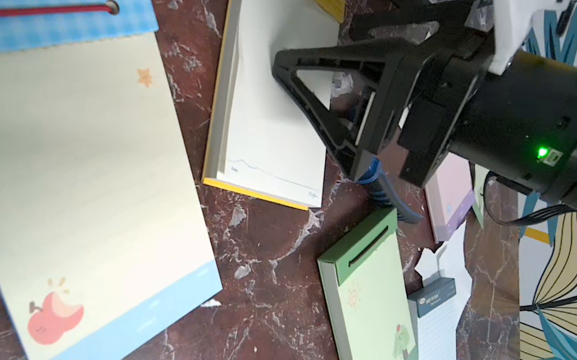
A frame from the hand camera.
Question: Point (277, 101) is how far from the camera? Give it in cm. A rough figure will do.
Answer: 23 cm

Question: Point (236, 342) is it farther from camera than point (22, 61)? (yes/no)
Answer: yes

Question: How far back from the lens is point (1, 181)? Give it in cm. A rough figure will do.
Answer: 12 cm

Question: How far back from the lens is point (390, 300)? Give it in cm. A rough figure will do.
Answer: 33 cm

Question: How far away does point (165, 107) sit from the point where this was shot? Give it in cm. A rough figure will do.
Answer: 17 cm

